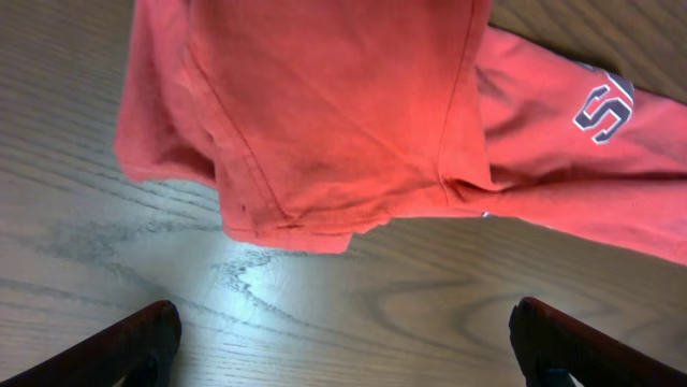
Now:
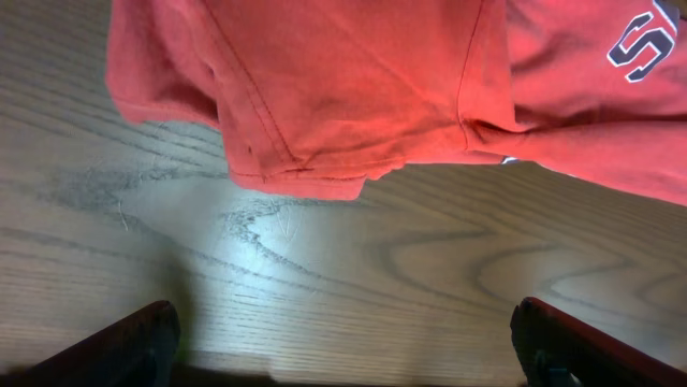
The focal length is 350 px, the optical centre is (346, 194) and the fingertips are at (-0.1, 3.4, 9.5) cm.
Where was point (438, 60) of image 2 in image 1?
[418, 130]
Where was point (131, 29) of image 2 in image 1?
[140, 102]
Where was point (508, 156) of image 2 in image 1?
[487, 212]
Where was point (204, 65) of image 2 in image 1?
[204, 131]
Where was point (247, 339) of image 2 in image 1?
out of view
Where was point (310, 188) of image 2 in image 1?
[300, 242]
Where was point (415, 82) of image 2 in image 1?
[398, 148]
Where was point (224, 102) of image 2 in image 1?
[222, 165]
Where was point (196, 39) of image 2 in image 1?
[199, 109]
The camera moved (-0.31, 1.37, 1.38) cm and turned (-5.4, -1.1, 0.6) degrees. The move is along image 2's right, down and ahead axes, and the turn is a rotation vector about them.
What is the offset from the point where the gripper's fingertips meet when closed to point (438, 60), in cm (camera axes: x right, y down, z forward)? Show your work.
In image 1: (418, 130)
Lens distortion: small
Corrected for the turn = (418, 130) rotated by (5.4, 1.1, -0.6) degrees = (426, 94)
Shift in y = 94 - 60 = 34 px
Pixels from centre = 94 - 194 = -100 px
Depth = (focal length · move down - pixels from centre · move ahead) / shift = (350 · 1.37 - (-100) · 1.38) / 34 = (479.5 - (-138)) / 34 = 617.5 / 34 = 18.2 cm
Right of the camera = (x - centre x) · depth / focal length = (438 - 346) · 18.2 / 350 = 4.8 cm
Down from the camera = (y - centre y) · depth / focal length = (60 - 194) · 18.2 / 350 = -7.0 cm
Offset = (right, down, depth) - fingertips = (4.8, -7.0, 18.2) - (-0.1, 3.4, 9.5) = (4.9, -10.4, 8.7) cm
Between the fingers? no
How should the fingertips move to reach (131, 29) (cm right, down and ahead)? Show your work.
In image 1: (140, 102)
Lens distortion: small
Corrected for the turn = (140, 102) rotated by (5.4, 1.1, -0.6) degrees = (142, 69)
Shift in y = 69 - 29 = 40 px
Pixels from centre = 69 - 194 = -125 px
Depth = (focal length · move down - pixels from centre · move ahead) / shift = (350 · 1.37 - (-125) · 1.38) / 40 = (479.5 - (-172.5)) / 40 = 652 / 40 = 16.3 cm
Right of the camera ≈ -10.2 cm
Down from the camera ≈ -7.8 cm
Offset = (right, down, depth) - fingertips = (-10.2, -7.8, 16.3) - (-0.1, 3.4, 9.5) = (-10.1, -11.2, 6.8) cm
Between the fingers? no
